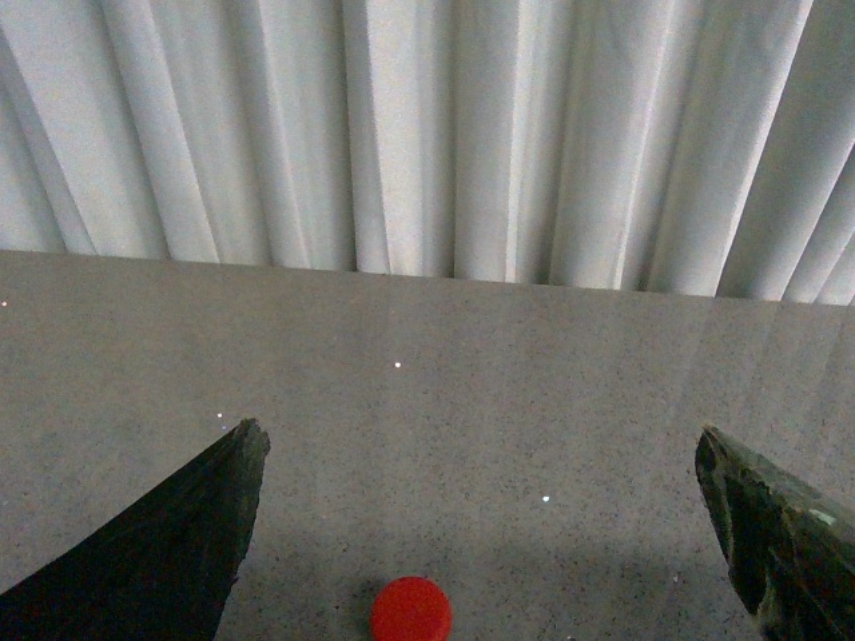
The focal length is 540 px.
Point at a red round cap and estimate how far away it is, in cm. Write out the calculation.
Location: (413, 608)
Endpoints: (370, 608), (450, 608)
Size in the image = 450 - 370 = 80 px
Actual size ~ 3.8 cm
Depth = focal length * actual size / size in the image = 540 * 3.8 / 80 = 25.6 cm
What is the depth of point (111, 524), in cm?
7.2
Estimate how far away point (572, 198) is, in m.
0.631
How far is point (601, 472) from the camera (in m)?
0.417
